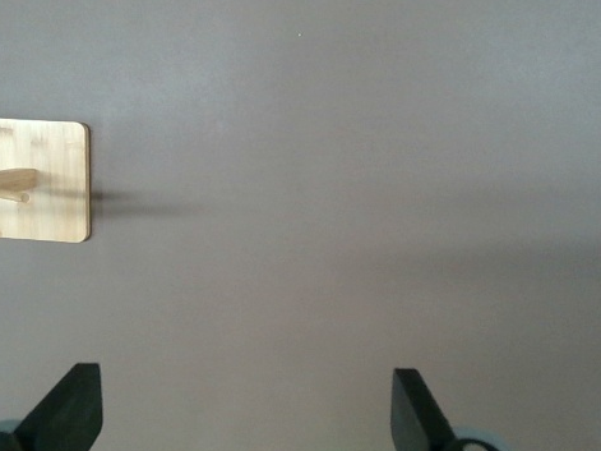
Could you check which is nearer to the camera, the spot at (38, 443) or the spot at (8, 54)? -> the spot at (38, 443)
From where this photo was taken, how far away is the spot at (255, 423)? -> 70.5 centimeters
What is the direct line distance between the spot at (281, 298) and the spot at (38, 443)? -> 55.9 centimeters
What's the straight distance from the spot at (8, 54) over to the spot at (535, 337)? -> 78.9 centimeters
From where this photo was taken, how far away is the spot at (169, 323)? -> 67.9 centimeters
